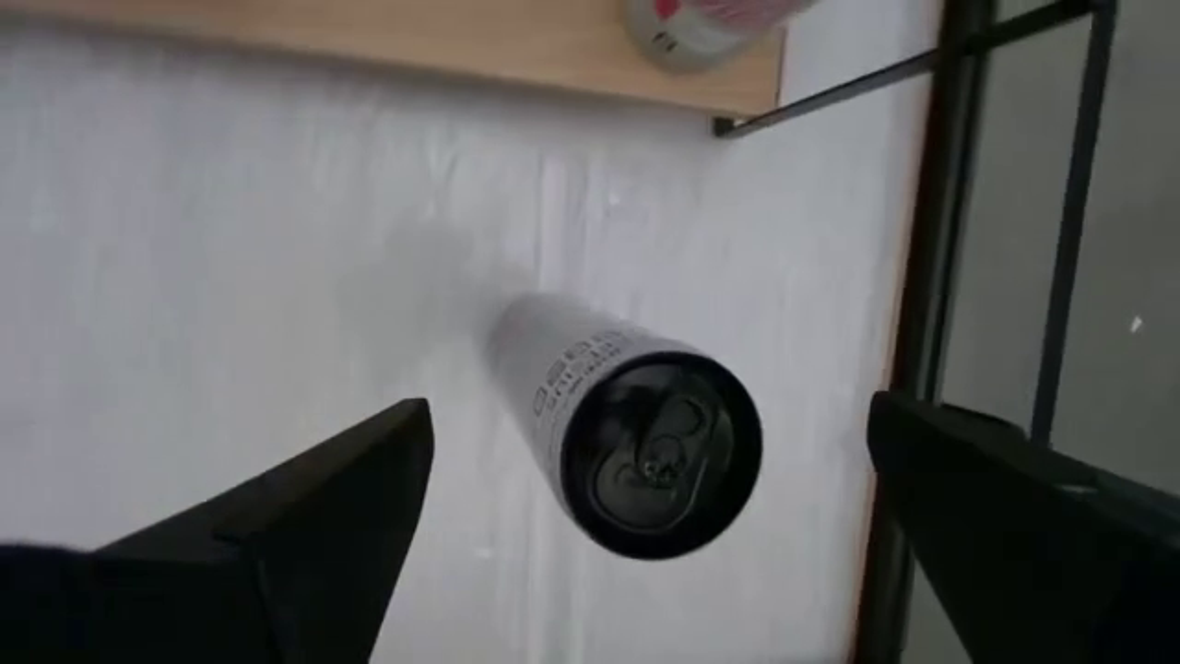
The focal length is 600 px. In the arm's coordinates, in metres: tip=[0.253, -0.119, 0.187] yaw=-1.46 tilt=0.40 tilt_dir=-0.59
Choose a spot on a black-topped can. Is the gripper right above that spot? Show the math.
Black-topped can: at (637, 414)
Where the gripper would land: (592, 401)
Gap right in the picture ~ 0.011 m
Gap up in the picture ~ -0.003 m
Picture right, in the arm's axes = (cos(yaw), sin(yaw)) = (cos(-1.46), sin(-1.46)) = (0.111, -0.994)
Picture up, in the arm's axes = (-sin(yaw), cos(yaw)) = (0.994, 0.111)
Move = gap right * picture right + gap up * picture up = 0.011 * (0.111, -0.994) + (-0.003) * (0.994, 0.111) = (-0.002, -0.011) m
Goal = tip + move = (0.253, -0.119) + (-0.002, -0.011) = (0.251, -0.130) m
Length of the move = sqrt((-0.002)**2 + (-0.011)**2) = 0.011 m
Lined up (within 0.02 m)? 0.011 < 0.02, so yes
